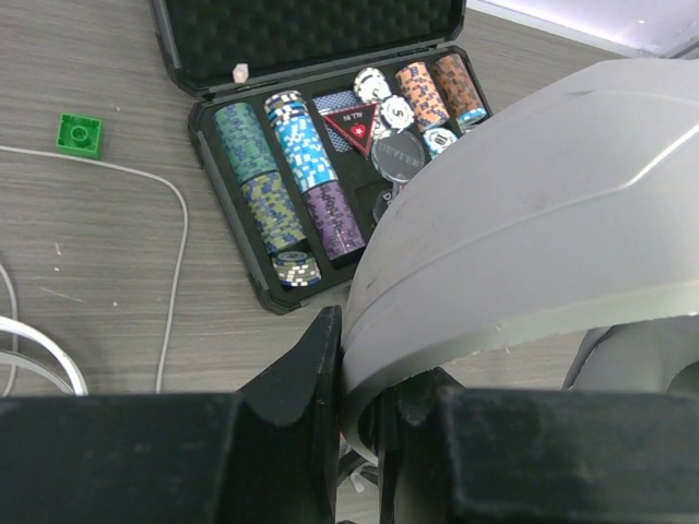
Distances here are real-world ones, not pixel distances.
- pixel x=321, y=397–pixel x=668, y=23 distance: 0.90 m
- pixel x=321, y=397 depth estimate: 0.08 m
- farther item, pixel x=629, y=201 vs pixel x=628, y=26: pixel x=628, y=26
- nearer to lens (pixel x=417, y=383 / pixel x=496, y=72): pixel x=417, y=383
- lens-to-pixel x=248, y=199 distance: 0.43 m
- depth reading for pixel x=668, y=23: 0.72 m
